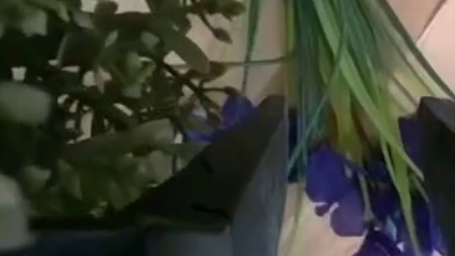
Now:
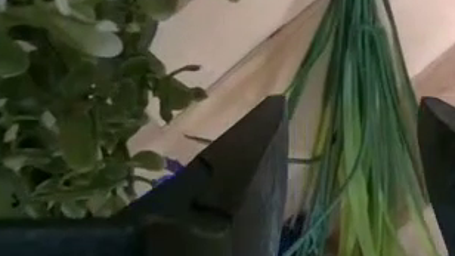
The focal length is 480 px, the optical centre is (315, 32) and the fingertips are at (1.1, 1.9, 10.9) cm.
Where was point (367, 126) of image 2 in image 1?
[335, 6]
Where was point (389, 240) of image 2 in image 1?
[384, 96]
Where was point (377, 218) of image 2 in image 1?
[371, 83]
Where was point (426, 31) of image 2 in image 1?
out of view
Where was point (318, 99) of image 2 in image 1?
out of view
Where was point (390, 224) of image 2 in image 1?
[382, 81]
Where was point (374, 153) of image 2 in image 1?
[352, 25]
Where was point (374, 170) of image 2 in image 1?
[356, 43]
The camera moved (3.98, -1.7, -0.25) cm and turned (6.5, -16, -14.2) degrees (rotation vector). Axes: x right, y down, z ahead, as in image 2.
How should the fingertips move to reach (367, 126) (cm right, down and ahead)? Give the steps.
Same point in image 1: (335, 6)
Lens distortion: small
Corrected for the turn = (335, 6) rotated by (-6.5, 16, 14.2) degrees = (473, 84)
Shift in x = 473 − 367 = 106 px
Pixels from centre = 473 − 315 = 158 px
Depth = (focal length × move right − pixels from centre × move ahead) ÷ shift = (480 × 3.98 − 158 × (-0.25)) ÷ 106 = (1910.4 − (-39.5)) ÷ 106 = 1949.9 ÷ 106 = 18.4 cm
Right of the camera = (x − centre x) × depth ÷ focal length = (367 − 315) × 18.4 ÷ 480 = 2.0 cm
Down from the camera = (y − centre y) × depth ÷ focal length = (126 − 32) × 18.4 ÷ 480 = 3.6 cm
From the fingertips = (right, down, depth) − fingertips = (2.0, 3.6, 18.4) − (1.1, 1.9, 10.9) = (0.9, 1.7, 7.5) cm
Between the fingers? no
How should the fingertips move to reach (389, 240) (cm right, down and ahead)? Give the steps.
Same point in image 1: (384, 96)
Lens distortion: small
Corrected for the turn = (384, 96) rotated by (-6.5, 16, 14.2) degrees = (505, 194)
Shift in x = 505 − 389 = 116 px
Pixels from centre = 505 − 315 = 190 px
Depth = (focal length × move right − pixels from centre × move ahead) ÷ shift = (480 × 3.98 − 190 × (-0.25)) ÷ 116 = (1910.4 − (-47.5)) ÷ 116 = 1957.9 ÷ 116 = 16.9 cm
Right of the camera = (x − centre x) × depth ÷ focal length = (389 − 315) × 16.9 ÷ 480 = 2.6 cm
Down from the camera = (y − centre y) × depth ÷ focal length = (240 − 32) × 16.9 ÷ 480 = 7.3 cm
From the fingertips = (right, down, depth) − fingertips = (2.6, 7.3, 16.9) − (1.1, 1.9, 10.9) = (1.5, 5.4, 6.0) cm
Between the fingers? no
